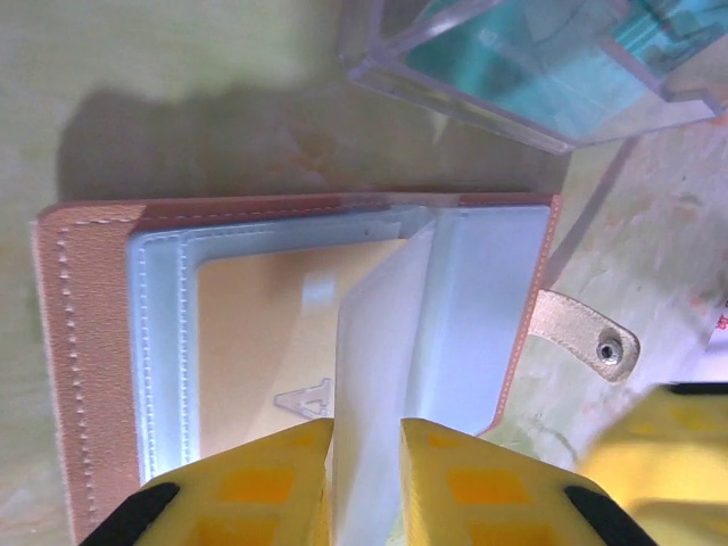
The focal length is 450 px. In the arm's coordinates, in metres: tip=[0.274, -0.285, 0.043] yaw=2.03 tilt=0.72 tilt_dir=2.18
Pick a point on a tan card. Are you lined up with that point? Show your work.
Tan card: at (262, 341)
Spot straight below the gripper: (318, 371)
Error right in the image ≈ -0.013 m
Error up in the image ≈ 0.014 m
Image right, in the arm's axes = (cos(yaw), sin(yaw)) = (cos(2.03), sin(2.03)) = (-0.443, 0.896)
Image up, in the arm's axes = (-sin(yaw), cos(yaw)) = (-0.896, -0.443)
Move = error right × image right + error up × image up = -0.013 × (-0.443, 0.896) + 0.014 × (-0.896, -0.443) = (-0.007, -0.018) m
New position = tip + move = (0.274, -0.285) + (-0.007, -0.018) = (0.267, -0.303) m
Length of the move = √((-0.007)² + (-0.018)²) = 0.019 m
Lined up (within 0.02 m)? 0.019 < 0.02, so yes
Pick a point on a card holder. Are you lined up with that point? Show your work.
Card holder: at (91, 341)
Spot straight below the gripper: (318, 371)
Error right in the image ≈ -0.043 m
Error up in the image ≈ 0.022 m
Image right, in the arm's axes = (cos(yaw), sin(yaw)) = (cos(2.03), sin(2.03)) = (-0.443, 0.896)
Image up, in the arm's axes = (-sin(yaw), cos(yaw)) = (-0.896, -0.443)
Move = error right × image right + error up × image up = -0.043 × (-0.443, 0.896) + 0.022 × (-0.896, -0.443) = (-0.001, -0.048) m
New position = tip + move = (0.274, -0.285) + (-0.001, -0.048) = (0.273, -0.333) m
Length of the move = √((-0.001)² + (-0.048)²) = 0.048 m
Lined up (within 0.02 m)? 0.048 ≥ 0.02, so no
